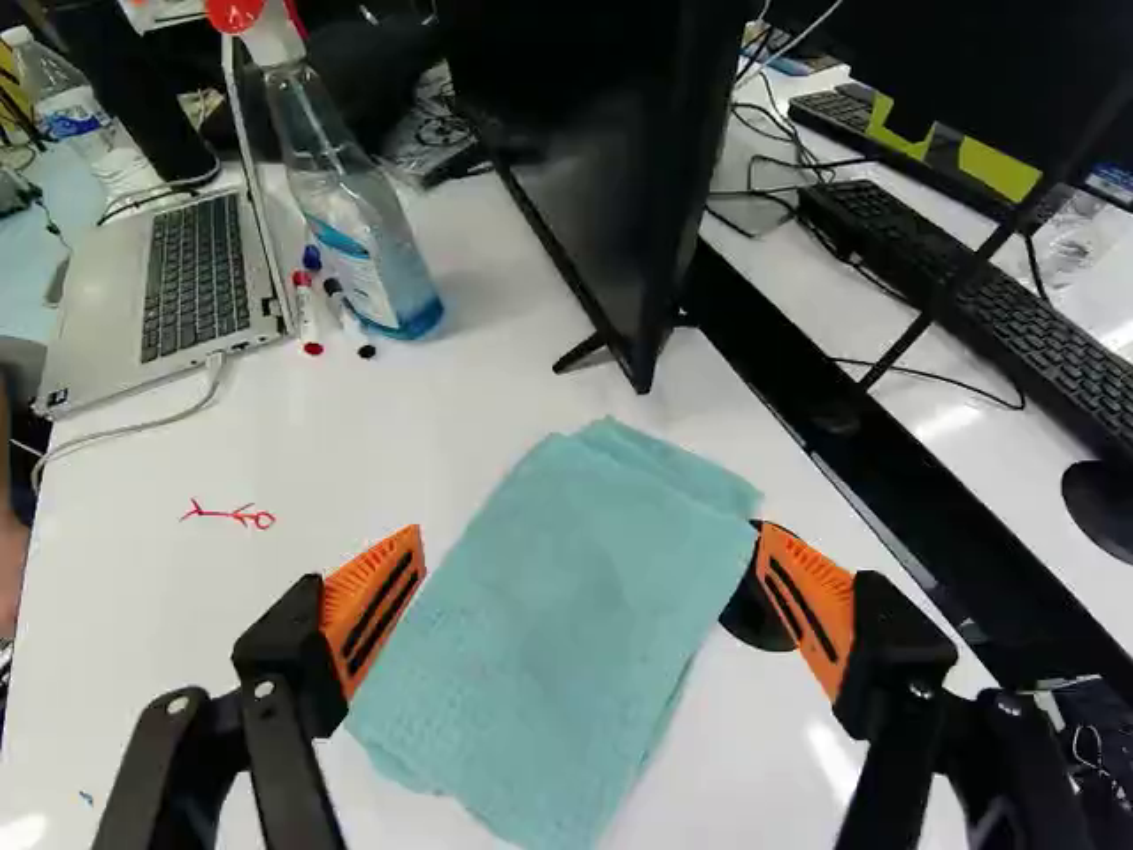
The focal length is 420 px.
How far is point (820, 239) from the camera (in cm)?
49.1
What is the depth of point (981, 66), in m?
0.312
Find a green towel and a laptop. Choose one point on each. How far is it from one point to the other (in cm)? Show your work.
Green towel: at (540, 640), depth ≈ 27.0 cm
Laptop: at (195, 268), depth ≈ 46.4 cm
Gap across the image ≈ 52.0 cm
Depth gap = 46.4 − 27.0 = 19.4 cm
Total distance = √(gap across the image² + depth gap²) = √(52.0² + 19.4²) = 55.5 cm
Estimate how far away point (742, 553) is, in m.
0.295
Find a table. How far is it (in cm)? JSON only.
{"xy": [452, 415], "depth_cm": 37.6}
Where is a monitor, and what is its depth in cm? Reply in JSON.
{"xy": [592, 142], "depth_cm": 26.4}
